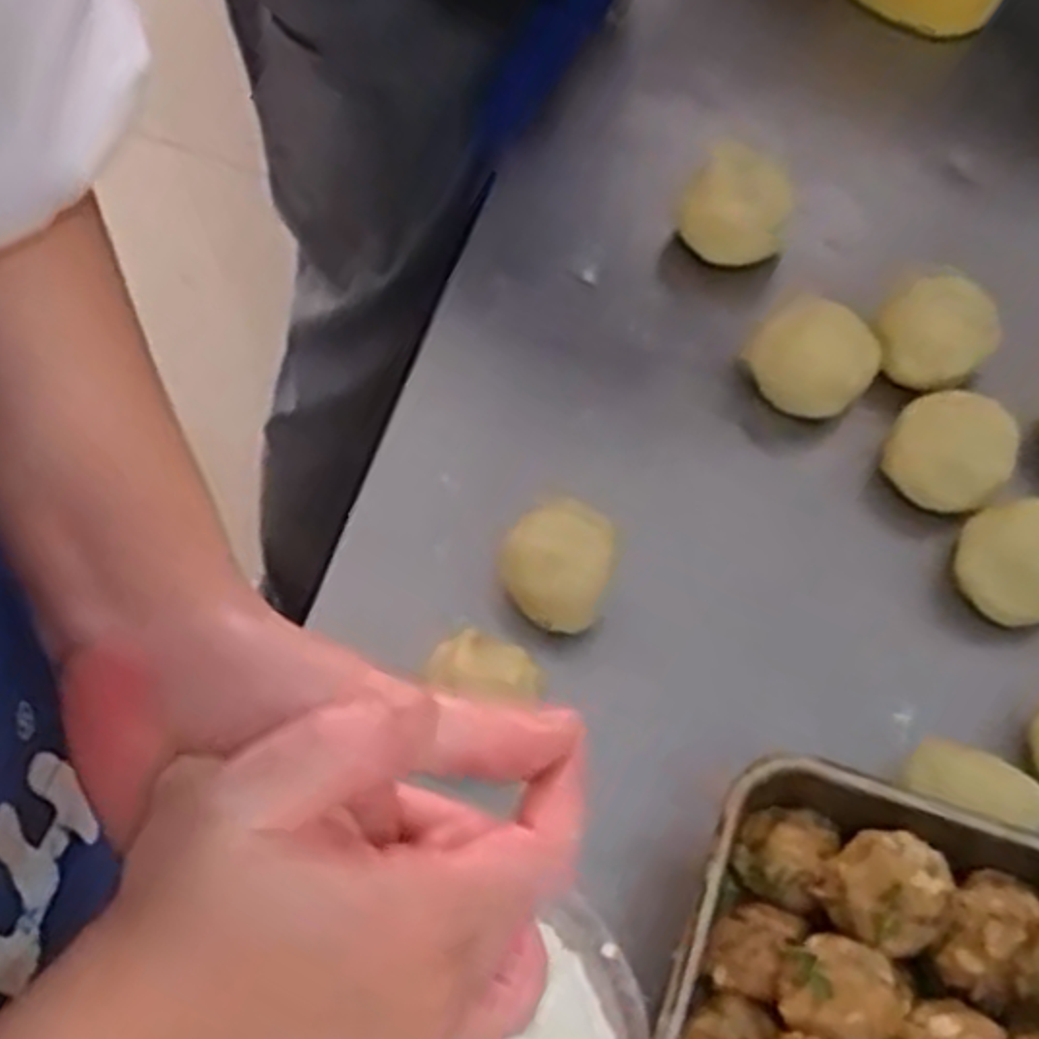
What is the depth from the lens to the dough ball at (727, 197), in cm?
66.9
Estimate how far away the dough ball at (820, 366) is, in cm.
64.1
